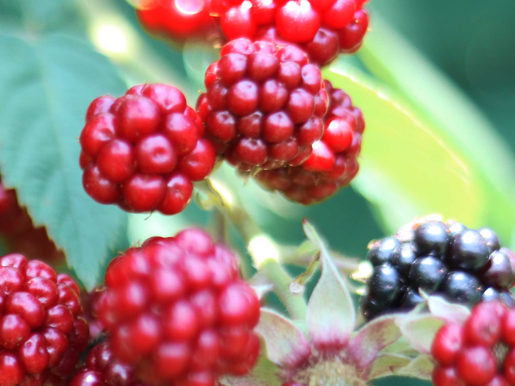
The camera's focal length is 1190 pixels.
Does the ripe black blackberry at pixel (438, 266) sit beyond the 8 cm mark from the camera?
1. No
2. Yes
2.
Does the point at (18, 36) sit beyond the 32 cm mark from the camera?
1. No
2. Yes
1.
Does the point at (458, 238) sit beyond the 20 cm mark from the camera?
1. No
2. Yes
1.
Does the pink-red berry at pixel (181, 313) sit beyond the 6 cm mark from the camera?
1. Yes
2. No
1.
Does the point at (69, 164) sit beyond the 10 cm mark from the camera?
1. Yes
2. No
1.
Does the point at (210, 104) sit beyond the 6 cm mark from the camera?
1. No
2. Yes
2.
